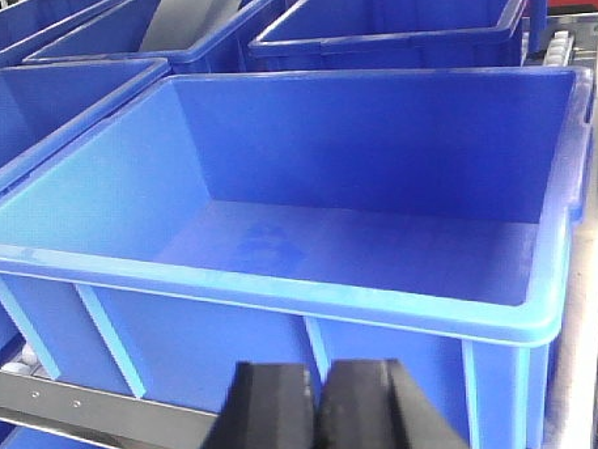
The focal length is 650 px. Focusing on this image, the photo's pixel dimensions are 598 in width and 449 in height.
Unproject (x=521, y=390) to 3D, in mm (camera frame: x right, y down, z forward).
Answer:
(131, 98, 380)

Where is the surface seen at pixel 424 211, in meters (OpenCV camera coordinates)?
(0.135, -0.014, 0.692)

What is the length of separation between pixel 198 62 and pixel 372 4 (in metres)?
0.53

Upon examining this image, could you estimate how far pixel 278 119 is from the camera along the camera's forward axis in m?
0.71

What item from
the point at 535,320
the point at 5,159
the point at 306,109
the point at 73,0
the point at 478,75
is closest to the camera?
the point at 535,320

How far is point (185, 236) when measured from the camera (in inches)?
30.13

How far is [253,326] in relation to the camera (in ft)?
1.42

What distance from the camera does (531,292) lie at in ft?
1.17

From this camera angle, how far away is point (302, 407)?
0.10 metres

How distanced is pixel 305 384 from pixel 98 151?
1.962 feet

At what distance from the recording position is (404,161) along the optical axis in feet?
2.20

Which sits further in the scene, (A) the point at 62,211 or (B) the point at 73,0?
(B) the point at 73,0

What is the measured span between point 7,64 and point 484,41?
0.77m

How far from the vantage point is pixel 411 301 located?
0.37 m

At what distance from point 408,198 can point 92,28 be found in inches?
27.65

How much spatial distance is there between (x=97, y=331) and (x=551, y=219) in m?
0.35

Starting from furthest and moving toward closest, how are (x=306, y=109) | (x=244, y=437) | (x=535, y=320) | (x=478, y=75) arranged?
(x=306, y=109), (x=478, y=75), (x=535, y=320), (x=244, y=437)

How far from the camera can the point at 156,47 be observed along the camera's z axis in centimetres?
104.8

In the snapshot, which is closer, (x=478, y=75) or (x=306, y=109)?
(x=478, y=75)

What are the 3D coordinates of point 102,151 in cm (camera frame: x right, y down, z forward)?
(-20.0, -7.5, 66.6)

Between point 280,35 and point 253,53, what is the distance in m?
0.10

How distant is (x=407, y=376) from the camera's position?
0.357 ft

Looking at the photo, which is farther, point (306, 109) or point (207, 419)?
point (306, 109)
